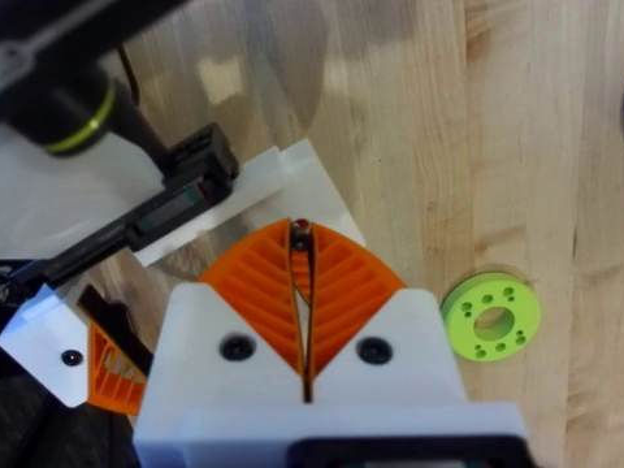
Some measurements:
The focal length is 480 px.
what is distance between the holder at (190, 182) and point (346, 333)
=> roughly 9.4 cm
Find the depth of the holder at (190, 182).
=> Maybe 18.5 cm.
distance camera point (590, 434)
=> Maybe 53.8 cm.
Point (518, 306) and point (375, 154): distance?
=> Estimated: 19.2 cm.
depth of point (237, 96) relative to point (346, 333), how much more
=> Approximately 23.0 cm.
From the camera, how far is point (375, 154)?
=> 38.6 cm.
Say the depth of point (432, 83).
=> That's 36.7 cm.
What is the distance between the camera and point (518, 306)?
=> Maybe 43.5 cm.
